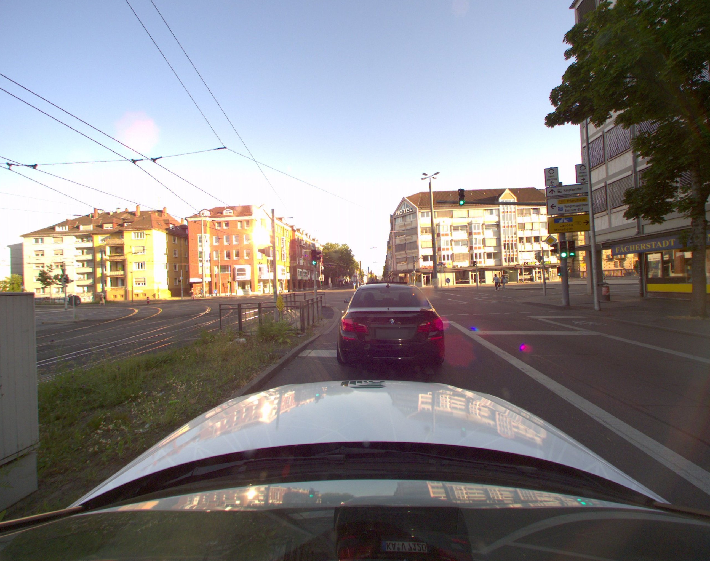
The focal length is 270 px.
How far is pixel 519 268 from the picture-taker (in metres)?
55.5

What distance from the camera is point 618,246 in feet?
44.6

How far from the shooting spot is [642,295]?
45.8ft

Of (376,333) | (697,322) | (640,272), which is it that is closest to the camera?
(376,333)

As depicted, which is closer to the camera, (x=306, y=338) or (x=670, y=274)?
(x=306, y=338)

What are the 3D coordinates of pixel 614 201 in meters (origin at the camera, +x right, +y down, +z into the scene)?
(15.22, -4.55, 15.41)

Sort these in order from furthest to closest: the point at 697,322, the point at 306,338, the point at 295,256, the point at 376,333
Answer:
the point at 295,256, the point at 697,322, the point at 306,338, the point at 376,333

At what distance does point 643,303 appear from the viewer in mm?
11554

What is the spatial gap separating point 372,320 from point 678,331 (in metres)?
8.85

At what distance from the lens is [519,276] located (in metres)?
55.5

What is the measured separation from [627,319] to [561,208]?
21.8 ft

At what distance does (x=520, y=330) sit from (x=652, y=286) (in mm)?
12180

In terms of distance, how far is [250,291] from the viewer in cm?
6034

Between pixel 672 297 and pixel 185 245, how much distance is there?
263 feet

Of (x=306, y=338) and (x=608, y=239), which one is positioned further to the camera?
(x=608, y=239)

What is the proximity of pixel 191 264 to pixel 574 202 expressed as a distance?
208 ft

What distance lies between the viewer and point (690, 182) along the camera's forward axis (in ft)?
26.2

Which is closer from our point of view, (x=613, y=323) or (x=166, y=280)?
(x=613, y=323)

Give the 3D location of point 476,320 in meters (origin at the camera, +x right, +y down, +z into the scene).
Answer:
(4.34, 1.42, 9.52)

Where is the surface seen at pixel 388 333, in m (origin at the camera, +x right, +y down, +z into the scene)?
(0.49, 0.78, 3.94)

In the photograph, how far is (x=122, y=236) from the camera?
57128 millimetres

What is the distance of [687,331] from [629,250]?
8571 mm

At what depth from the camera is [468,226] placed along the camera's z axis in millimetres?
55807
